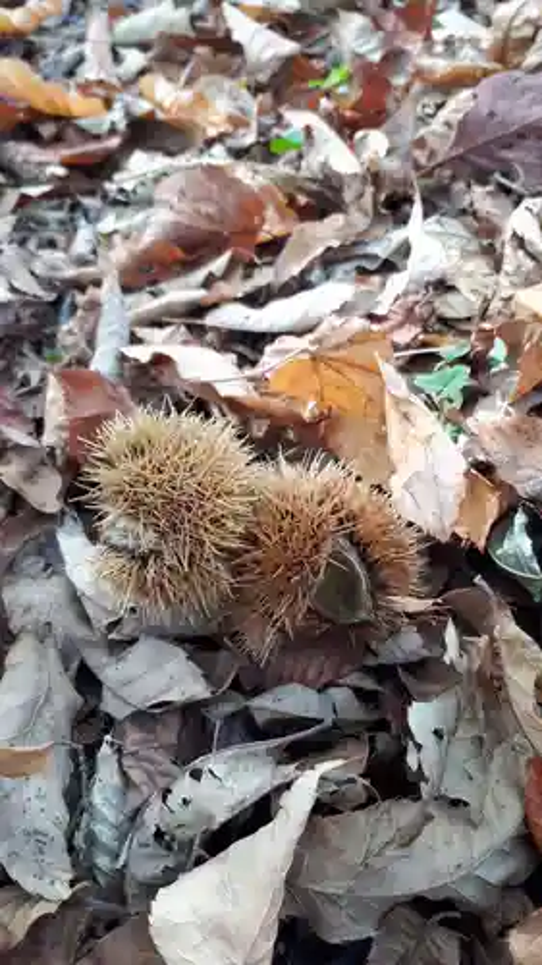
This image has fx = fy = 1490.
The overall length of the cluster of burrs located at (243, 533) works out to 0.100 metres.
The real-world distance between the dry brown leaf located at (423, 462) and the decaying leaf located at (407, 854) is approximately 0.118 metres.
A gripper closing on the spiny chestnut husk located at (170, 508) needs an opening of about 0.059 metres.
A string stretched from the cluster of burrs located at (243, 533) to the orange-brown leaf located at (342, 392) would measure 0.082 metres.
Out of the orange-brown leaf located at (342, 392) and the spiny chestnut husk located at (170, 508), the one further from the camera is the orange-brown leaf.
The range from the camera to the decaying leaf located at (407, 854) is 0.418 metres.
